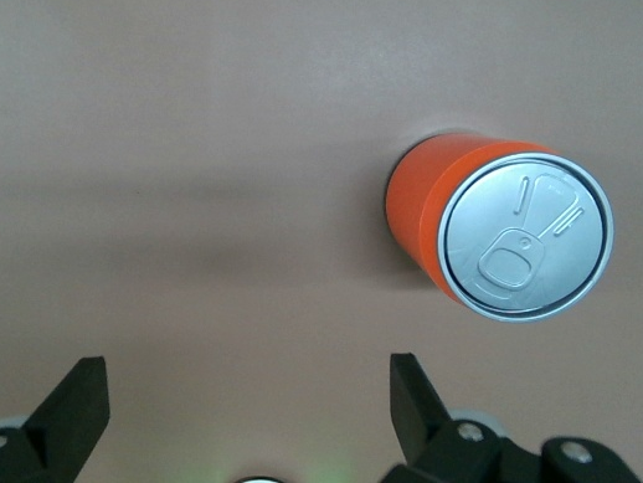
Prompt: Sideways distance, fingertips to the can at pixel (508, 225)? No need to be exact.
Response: 22 cm to the right

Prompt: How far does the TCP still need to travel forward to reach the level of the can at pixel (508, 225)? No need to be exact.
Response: About 27 cm

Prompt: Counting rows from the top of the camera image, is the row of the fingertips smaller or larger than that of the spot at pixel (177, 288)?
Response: Larger

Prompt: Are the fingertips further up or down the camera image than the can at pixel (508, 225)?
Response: Down

